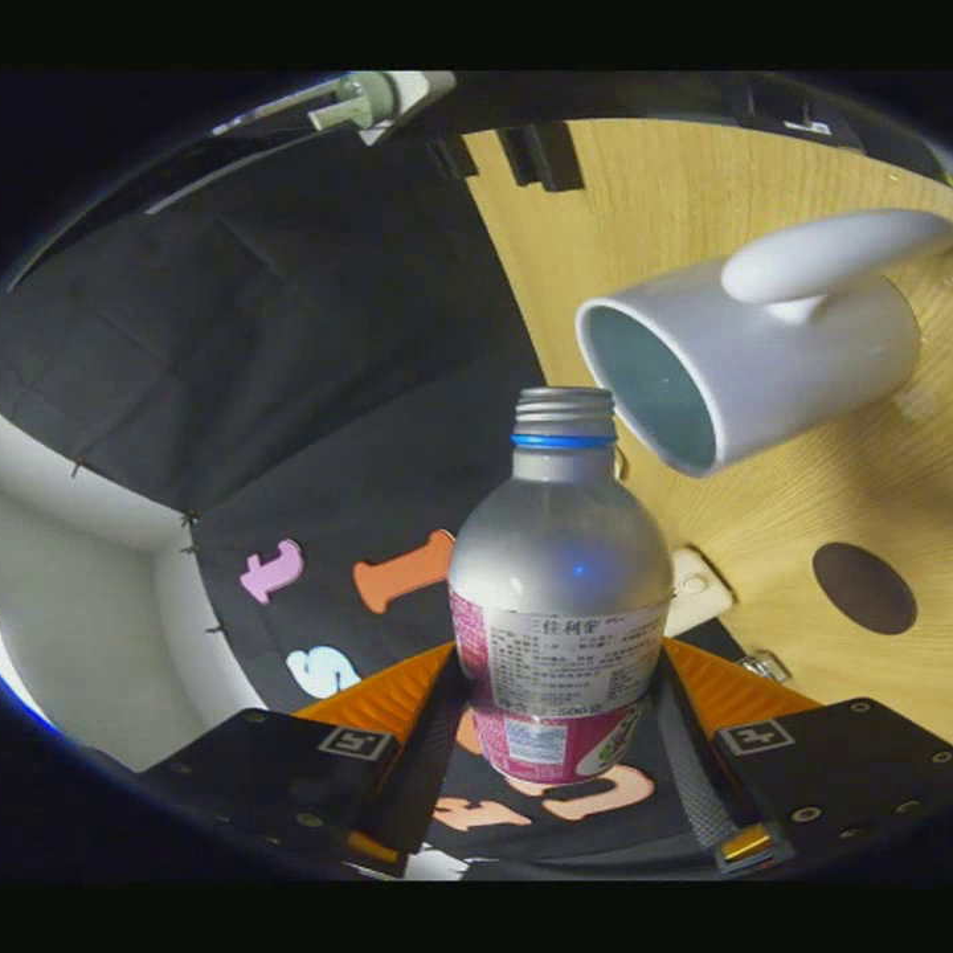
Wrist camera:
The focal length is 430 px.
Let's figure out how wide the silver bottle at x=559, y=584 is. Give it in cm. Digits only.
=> 5.9
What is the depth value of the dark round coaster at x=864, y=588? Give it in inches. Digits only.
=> 8.2
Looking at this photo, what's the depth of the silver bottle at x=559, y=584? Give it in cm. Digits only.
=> 9.8
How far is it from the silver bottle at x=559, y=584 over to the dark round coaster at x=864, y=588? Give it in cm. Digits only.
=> 23.1
